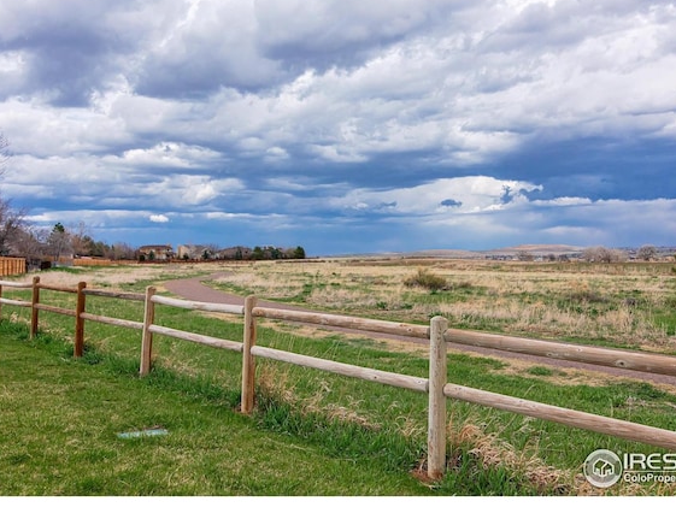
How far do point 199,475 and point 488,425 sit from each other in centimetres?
289

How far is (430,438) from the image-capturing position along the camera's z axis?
5.15 metres

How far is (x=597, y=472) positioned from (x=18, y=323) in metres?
13.1

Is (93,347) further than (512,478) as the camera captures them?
Yes

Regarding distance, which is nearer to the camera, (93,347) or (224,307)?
(224,307)

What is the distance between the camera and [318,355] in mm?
11579

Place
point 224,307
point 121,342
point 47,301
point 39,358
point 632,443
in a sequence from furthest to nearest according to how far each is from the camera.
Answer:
point 47,301, point 121,342, point 39,358, point 224,307, point 632,443

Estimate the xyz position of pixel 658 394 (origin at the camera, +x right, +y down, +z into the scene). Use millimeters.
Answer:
(5381, 2368, 9577)

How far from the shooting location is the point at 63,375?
351 inches

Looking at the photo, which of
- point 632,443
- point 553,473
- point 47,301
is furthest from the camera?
point 47,301

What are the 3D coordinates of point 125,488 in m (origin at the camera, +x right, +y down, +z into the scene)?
(-1.74, 1.93, 4.74)

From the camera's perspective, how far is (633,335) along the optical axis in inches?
608

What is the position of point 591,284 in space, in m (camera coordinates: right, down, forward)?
(15.92, 1.98, 35.94)

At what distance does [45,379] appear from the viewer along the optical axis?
858 centimetres

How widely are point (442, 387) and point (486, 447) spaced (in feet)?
2.17

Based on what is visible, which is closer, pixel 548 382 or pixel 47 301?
pixel 548 382

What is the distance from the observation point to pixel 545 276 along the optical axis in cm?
5075

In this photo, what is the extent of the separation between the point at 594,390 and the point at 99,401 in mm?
7694

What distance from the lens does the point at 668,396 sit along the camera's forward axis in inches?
373

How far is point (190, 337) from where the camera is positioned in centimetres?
816

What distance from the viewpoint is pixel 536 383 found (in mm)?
10033

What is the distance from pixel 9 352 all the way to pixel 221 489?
25.7 ft

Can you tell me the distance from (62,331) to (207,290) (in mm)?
21215
